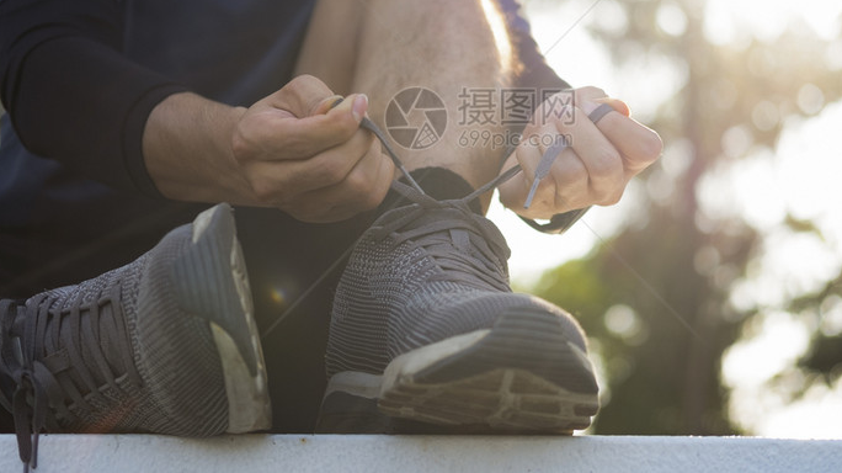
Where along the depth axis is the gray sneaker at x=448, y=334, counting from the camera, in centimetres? 95.1cm.
